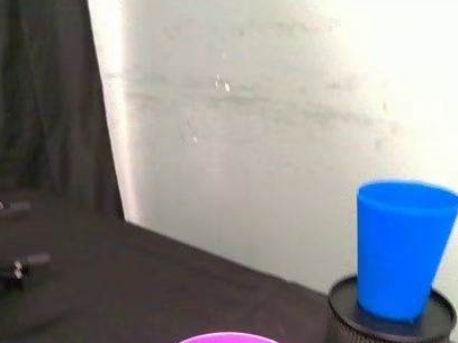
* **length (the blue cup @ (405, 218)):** 9.5 centimetres
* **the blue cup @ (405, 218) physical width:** 5.1 centimetres
